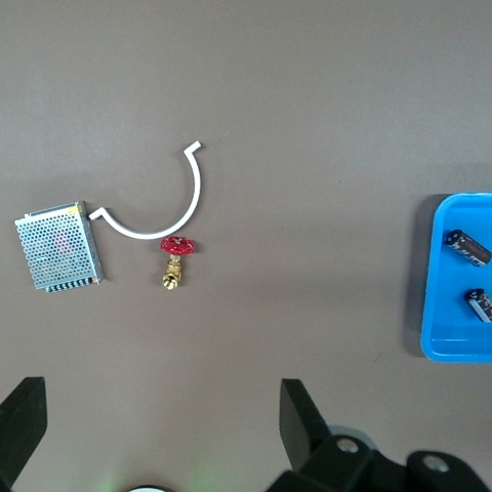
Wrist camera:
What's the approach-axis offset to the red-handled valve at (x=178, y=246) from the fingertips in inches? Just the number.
16.8
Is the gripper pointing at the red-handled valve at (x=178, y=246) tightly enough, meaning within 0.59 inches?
no
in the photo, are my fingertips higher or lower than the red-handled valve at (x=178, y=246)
lower
